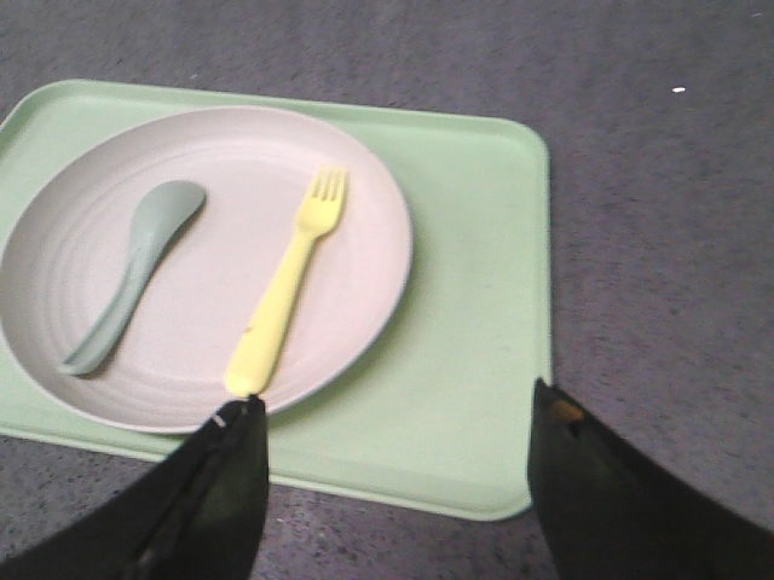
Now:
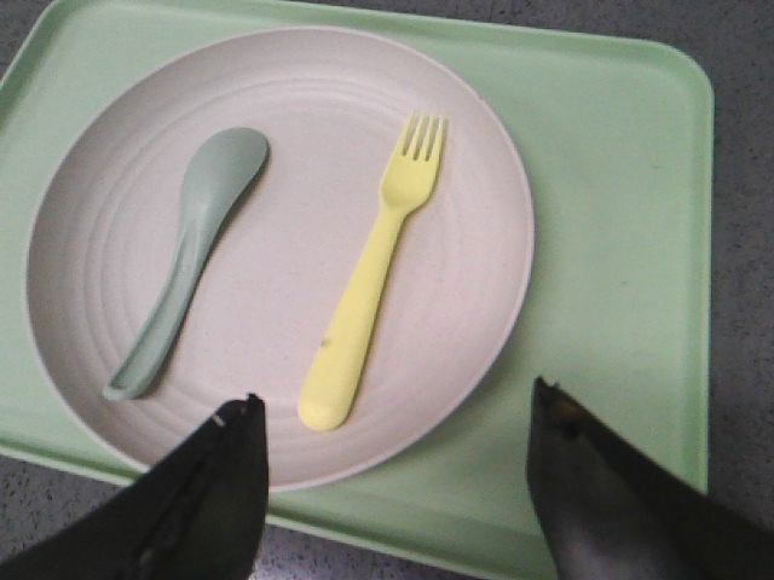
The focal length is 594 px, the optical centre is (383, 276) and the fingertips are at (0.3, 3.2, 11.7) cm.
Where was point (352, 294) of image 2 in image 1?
[270, 294]
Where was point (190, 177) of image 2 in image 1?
[138, 216]
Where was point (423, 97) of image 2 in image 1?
[330, 157]
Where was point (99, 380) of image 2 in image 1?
[54, 362]
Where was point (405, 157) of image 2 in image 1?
[316, 198]
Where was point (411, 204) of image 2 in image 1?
[320, 231]
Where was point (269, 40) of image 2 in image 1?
[207, 116]
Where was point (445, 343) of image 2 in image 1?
[348, 331]
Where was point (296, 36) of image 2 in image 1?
[230, 114]
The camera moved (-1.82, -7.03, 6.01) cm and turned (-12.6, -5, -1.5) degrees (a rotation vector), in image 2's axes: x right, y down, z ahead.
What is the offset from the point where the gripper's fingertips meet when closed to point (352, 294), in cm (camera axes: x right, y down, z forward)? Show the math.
In image 1: (270, 294)
Lens distortion: small
With the camera's turn undone = (270, 294) rotated by (12.6, 5, 1.5) degrees = (323, 160)
Shift in y = 160 - 294 = -134 px
Pixels from centre = 160 - 276 = -116 px
Depth = (focal length × move down - pixels from centre × move ahead) / shift = (594 × (-7.03) - (-116) × 6.01) / (-134) = (-4175.82 - (-697.16)) / (-134) = -3478.66 / (-134) = 26.0 cm
Right of the camera = (x - centre x) × depth / focal length = (352 - 383) × 26.0 / 594 = -1.4 cm
Down from the camera = (y - centre y) × depth / focal length = (294 - 276) × 26.0 / 594 = 0.8 cm
From the fingertips = (right, down, depth) - fingertips = (-1.4, 0.8, 26.0) - (0.3, 3.2, 11.7) = (-1.7, -2.4, 14.3) cm
Between the fingers? no
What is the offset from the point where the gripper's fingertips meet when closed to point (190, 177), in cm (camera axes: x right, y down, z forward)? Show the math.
In image 1: (138, 216)
Lens distortion: small
With the camera's turn undone = (138, 216) rotated by (12.6, 5, 1.5) degrees = (190, 77)
Shift in y = 77 - 177 = -100 px
Pixels from centre = 77 - 276 = -199 px
Depth = (focal length × move down - pixels from centre × move ahead) / shift = (594 × (-7.03) - (-199) × 6.01) / (-100) = (-4175.82 - (-1195.99)) / (-100) = -2979.83 / (-100) = 29.8 cm
Right of the camera = (x - centre x) × depth / focal length = (190 - 383) × 29.8 / 594 = -9.7 cm
Down from the camera = (y - centre y) × depth / focal length = (177 - 276) × 29.8 / 594 = -5.0 cm
From the fingertips = (right, down, depth) - fingertips = (-9.7, -5.0, 29.8) - (0.3, 3.2, 11.7) = (-10.0, -8.2, 18.1) cm
Between the fingers? no
